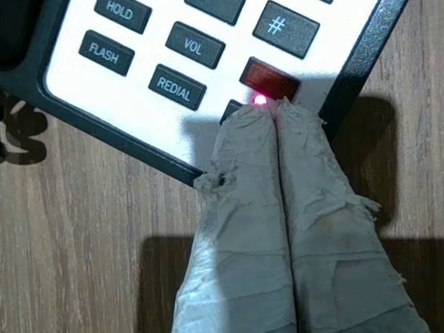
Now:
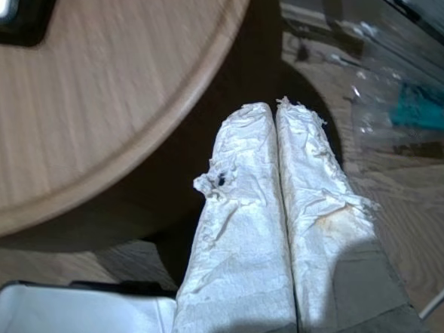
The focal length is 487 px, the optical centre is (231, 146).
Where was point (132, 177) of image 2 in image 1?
out of view
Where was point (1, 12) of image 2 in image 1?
hidden
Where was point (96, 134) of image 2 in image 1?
out of view
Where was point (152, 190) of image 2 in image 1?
out of view
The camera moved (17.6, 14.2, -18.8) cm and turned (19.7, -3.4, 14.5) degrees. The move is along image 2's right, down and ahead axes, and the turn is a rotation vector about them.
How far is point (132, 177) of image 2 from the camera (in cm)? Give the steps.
Same point in image 1: out of view, so can't triangulate
Depth by eye ≈ 29.8 cm
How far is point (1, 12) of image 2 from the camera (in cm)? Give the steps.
Same point in image 1: hidden, so can't triangulate
Depth by eye ≈ 31.1 cm
